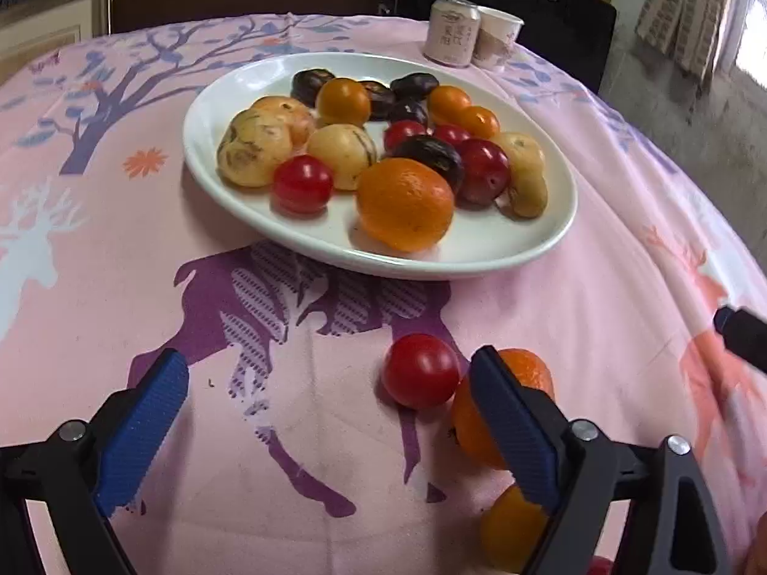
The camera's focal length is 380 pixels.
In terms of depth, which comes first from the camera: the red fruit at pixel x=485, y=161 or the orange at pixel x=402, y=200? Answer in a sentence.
Comparing the red fruit at pixel x=485, y=161 and the orange at pixel x=402, y=200, the smaller distance from the camera belongs to the orange.
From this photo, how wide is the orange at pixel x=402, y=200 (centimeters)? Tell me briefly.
Width-wise, the orange at pixel x=402, y=200 comes in at 4.6 cm.
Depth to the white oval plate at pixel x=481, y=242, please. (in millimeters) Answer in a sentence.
From the lens, the white oval plate at pixel x=481, y=242 is about 198 mm away.
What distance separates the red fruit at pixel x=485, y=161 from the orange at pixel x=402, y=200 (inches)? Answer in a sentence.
As the crow flies, the red fruit at pixel x=485, y=161 to the orange at pixel x=402, y=200 is 2.9 in.
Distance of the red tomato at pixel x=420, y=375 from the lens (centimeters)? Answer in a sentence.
The z-distance from the camera to the red tomato at pixel x=420, y=375 is 12.8 cm.
